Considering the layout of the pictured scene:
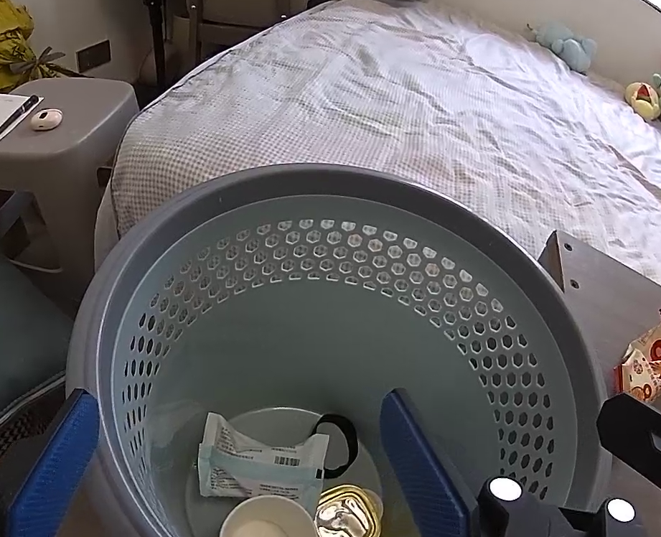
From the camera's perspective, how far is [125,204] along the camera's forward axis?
0.486 metres

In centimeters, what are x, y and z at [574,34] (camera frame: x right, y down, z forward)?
(95.4, -85.4, 129.2)

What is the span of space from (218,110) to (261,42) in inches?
12.15

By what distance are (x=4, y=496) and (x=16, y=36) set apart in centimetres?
123.2

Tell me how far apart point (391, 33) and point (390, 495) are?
97.6cm

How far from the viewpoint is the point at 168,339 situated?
0.247 m

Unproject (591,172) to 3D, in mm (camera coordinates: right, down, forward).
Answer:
(471, -170, 671)

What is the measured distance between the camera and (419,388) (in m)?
0.340

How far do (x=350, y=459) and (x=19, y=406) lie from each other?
404 millimetres

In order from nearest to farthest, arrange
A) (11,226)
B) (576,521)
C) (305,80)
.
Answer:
(576,521), (305,80), (11,226)

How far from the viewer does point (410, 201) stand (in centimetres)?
28.0

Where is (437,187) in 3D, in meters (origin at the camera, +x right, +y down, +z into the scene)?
(0.130, -0.095, 0.512)

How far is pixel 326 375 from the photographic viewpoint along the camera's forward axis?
39.0cm

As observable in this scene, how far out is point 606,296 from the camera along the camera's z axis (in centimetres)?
29.1

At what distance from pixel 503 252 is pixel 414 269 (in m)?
0.067

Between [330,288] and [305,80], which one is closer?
[330,288]

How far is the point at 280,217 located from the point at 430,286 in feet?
0.381

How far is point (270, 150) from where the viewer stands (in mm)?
495

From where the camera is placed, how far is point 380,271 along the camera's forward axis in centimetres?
31.5

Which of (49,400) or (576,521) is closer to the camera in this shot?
(576,521)

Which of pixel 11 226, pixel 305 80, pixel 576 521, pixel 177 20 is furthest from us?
pixel 177 20

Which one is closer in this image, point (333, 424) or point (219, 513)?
point (219, 513)

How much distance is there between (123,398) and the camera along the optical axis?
0.569 feet
